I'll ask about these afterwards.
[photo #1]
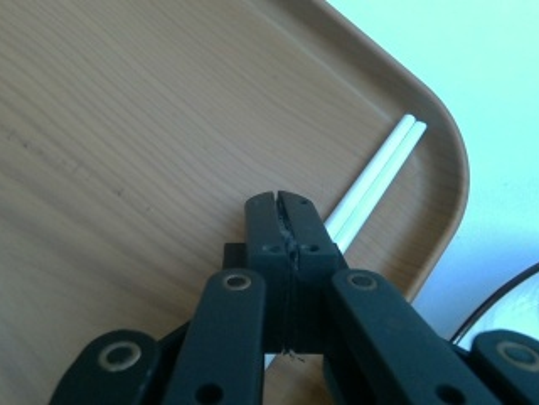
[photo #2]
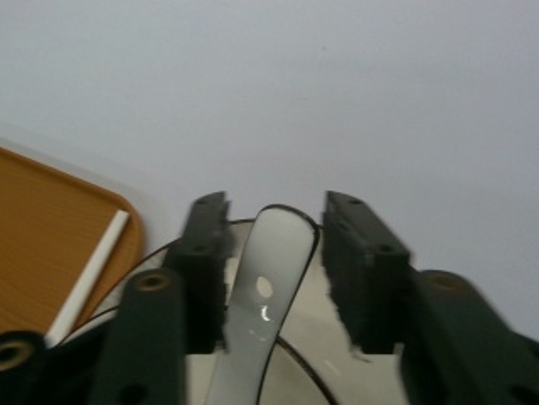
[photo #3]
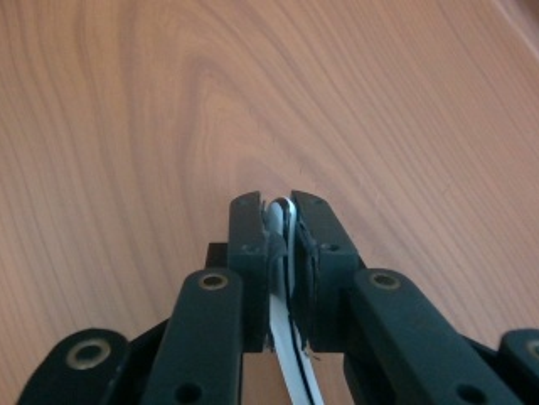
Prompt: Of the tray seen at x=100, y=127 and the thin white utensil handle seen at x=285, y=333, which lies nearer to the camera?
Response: The thin white utensil handle.

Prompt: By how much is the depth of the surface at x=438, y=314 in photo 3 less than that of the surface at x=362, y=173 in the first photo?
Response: 58 mm.

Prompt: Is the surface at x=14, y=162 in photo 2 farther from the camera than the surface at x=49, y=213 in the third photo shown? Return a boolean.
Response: True

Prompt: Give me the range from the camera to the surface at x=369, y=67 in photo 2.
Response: 217 mm.

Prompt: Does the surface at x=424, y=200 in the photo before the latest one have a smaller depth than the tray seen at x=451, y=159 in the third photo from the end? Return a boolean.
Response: False

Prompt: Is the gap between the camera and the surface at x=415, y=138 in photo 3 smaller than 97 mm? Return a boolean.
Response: False

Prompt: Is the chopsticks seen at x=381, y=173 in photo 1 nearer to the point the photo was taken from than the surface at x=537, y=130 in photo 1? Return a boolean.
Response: True

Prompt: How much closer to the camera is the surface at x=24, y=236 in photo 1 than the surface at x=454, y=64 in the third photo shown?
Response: 44 mm.

